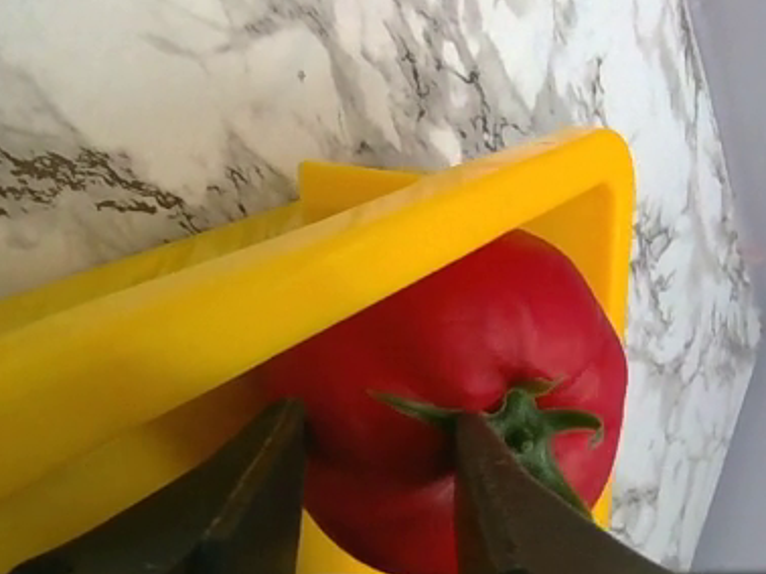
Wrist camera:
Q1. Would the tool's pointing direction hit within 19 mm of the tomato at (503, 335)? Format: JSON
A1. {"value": false}

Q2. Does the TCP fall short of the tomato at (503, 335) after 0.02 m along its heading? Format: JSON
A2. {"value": false}

